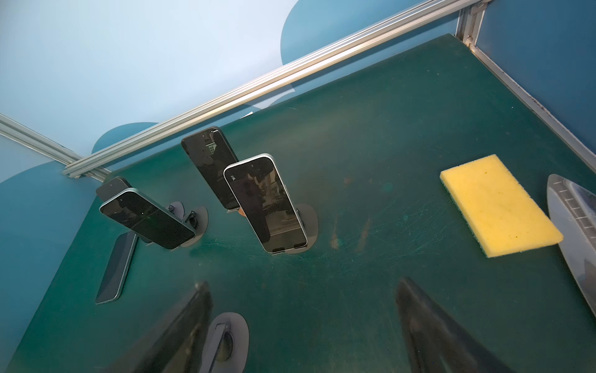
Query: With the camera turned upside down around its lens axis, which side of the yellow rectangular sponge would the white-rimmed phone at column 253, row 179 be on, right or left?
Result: Right.
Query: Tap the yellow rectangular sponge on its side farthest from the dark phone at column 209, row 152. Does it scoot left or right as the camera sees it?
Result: Left.
